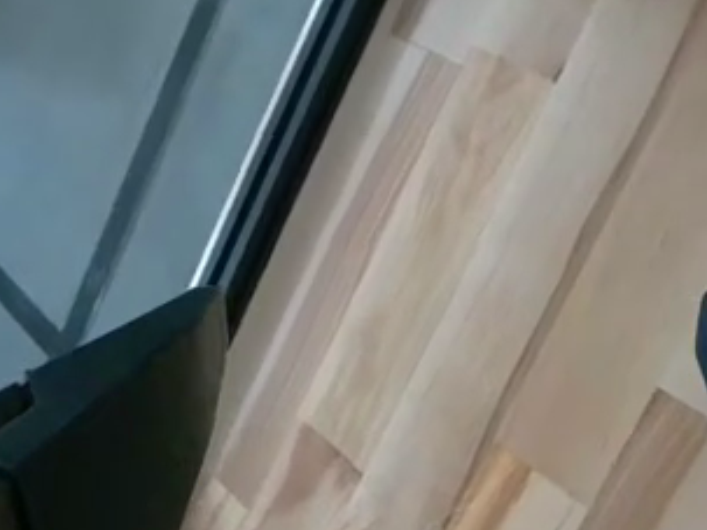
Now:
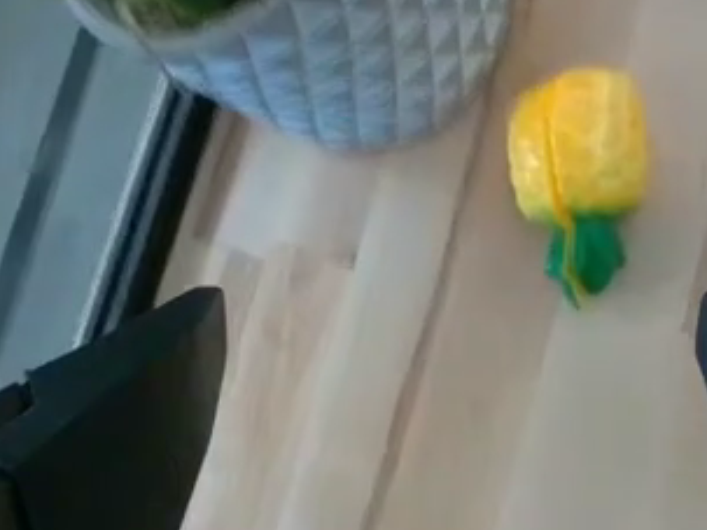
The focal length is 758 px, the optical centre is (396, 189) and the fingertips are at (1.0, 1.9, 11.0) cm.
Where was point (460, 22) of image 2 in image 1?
out of view
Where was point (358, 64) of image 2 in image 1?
out of view
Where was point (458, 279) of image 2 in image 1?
[673, 107]
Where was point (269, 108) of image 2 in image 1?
out of view
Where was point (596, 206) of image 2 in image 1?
out of view
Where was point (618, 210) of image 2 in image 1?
out of view
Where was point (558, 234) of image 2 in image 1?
out of view
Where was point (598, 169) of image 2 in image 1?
out of view
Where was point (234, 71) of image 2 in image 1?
out of view
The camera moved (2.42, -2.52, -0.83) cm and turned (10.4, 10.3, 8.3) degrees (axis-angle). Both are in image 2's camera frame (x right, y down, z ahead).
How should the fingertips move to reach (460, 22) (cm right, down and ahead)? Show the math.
In image 1: out of view, so can't triangulate
Estimated depth ≈ 27.3 cm
Right of the camera = (x - centre x) × depth / focal length = (460 - 396) × 27.3 / 758 = 2.3 cm
Down from the camera = (y - centre y) × depth / focal length = (22 - 189) × 27.3 / 758 = -6.0 cm
Offset = (right, down, depth) - fingertips = (2.3, -6.0, 27.3) - (1.0, 1.9, 11.0) = (1.3, -7.9, 16.3) cm
Between the fingers? no
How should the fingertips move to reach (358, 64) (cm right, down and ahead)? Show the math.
In image 1: out of view, so can't triangulate
Estimated depth ≈ 25.0 cm
Right of the camera = (x - centre x) × depth / focal length = (358 - 396) × 25.0 / 758 = -1.3 cm
Down from the camera = (y - centre y) × depth / focal length = (64 - 189) × 25.0 / 758 = -4.1 cm
Offset = (right, down, depth) - fingertips = (-1.3, -4.1, 25.0) - (1.0, 1.9, 11.0) = (-2.3, -6.0, 14.0) cm
Between the fingers? no
